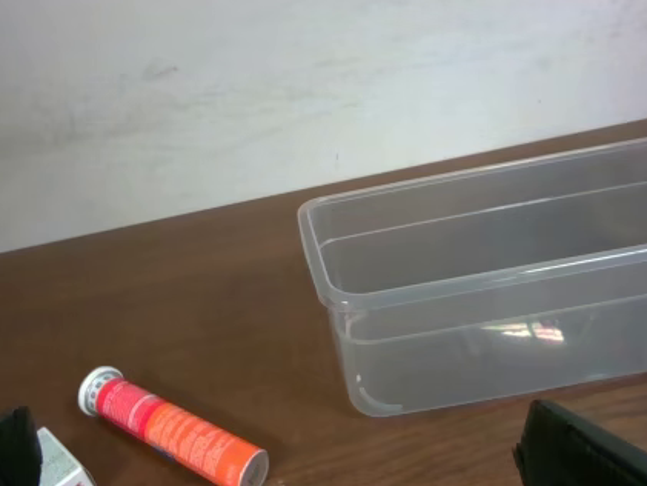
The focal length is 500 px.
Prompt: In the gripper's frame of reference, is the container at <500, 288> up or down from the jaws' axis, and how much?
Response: down by 2.1 inches

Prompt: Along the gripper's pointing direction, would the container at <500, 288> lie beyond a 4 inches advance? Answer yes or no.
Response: yes

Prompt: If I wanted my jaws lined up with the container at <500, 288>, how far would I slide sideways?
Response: right by 4.3 inches

